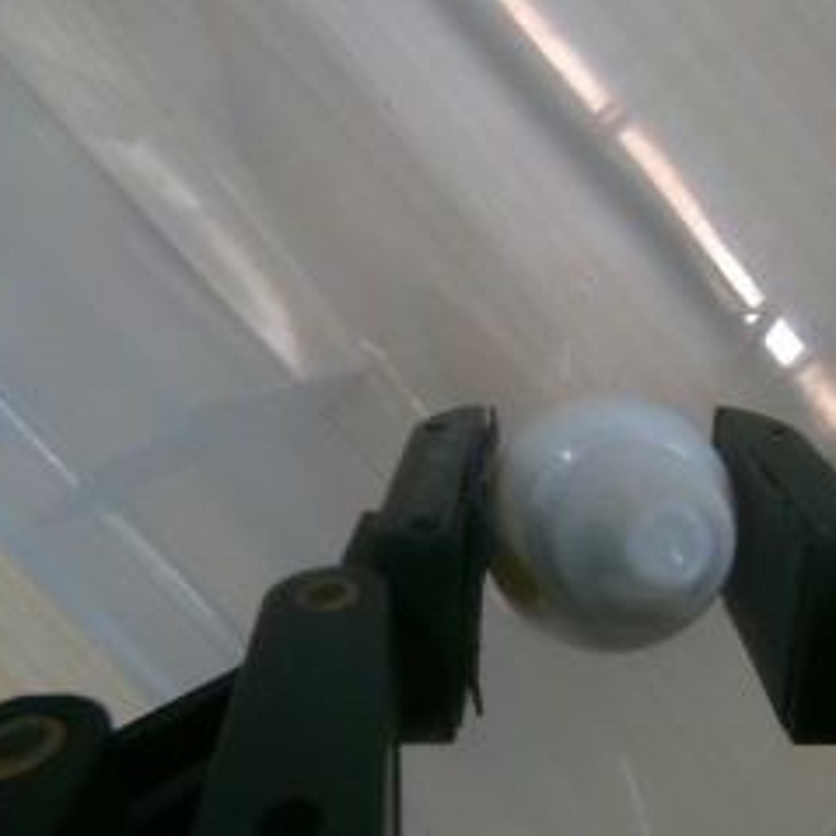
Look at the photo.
Question: What is the depth value of the small white bottle?
Answer: 7.7 cm

Question: Determine the physical width of the small white bottle.
Answer: 2.6 cm

